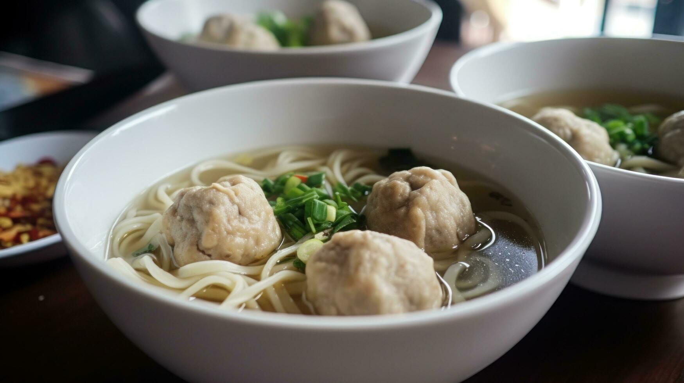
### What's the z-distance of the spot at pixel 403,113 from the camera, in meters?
The camera is 0.431 m from the spot at pixel 403,113.

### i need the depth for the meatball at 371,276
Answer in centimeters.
I'd say 29.3 cm.

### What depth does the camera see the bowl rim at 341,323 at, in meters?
0.252 m or so.

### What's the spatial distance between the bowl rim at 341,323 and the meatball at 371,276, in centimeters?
roughly 4.3 cm

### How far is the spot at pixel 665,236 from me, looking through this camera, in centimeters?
I'd estimate 33.6 cm.

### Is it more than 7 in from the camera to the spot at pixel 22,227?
yep

